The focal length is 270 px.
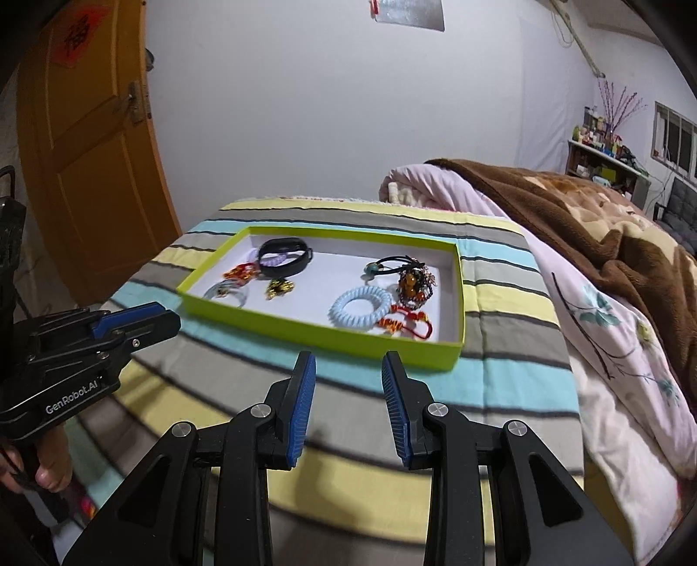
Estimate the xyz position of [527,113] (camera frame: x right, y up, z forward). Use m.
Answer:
(1.215, 1.199, 1.184)

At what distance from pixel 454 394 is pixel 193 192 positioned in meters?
1.470

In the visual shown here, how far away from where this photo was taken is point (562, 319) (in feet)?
1.059

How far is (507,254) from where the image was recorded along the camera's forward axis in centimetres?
31.3

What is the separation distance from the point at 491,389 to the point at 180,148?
1.498 meters

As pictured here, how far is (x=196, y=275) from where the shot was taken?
272 millimetres

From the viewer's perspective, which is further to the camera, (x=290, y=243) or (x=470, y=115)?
(x=470, y=115)

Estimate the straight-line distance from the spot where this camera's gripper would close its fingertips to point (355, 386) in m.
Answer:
0.075

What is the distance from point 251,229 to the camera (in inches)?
13.92

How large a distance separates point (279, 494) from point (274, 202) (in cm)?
49.0

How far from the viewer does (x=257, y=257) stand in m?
0.303

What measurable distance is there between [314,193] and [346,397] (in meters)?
1.307

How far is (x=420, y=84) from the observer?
104.3 centimetres

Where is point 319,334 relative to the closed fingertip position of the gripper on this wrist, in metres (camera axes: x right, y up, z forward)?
(-0.022, 0.004, 0.077)

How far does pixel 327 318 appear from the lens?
0.817ft

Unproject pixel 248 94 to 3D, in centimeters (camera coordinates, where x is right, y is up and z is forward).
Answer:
(-45.9, 92.6, 94.1)

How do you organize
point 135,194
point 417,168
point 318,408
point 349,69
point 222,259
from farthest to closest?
1. point 349,69
2. point 135,194
3. point 417,168
4. point 222,259
5. point 318,408

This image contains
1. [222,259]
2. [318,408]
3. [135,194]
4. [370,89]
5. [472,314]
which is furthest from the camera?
[370,89]

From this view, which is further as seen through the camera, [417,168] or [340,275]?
[417,168]

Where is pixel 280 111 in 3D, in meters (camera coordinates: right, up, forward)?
(-0.314, 0.859, 1.033)

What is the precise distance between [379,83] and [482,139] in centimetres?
71.7

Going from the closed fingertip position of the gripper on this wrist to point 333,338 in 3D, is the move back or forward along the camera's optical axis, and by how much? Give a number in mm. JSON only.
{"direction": "forward", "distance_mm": 78}

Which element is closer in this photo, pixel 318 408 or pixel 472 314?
pixel 318 408

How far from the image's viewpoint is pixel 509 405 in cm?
16.3

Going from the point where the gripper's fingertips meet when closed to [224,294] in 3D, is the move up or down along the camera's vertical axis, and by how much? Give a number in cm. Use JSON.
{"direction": "up", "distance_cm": 3.5}

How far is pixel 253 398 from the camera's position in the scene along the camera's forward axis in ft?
0.617

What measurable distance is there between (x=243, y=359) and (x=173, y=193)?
1.387 m
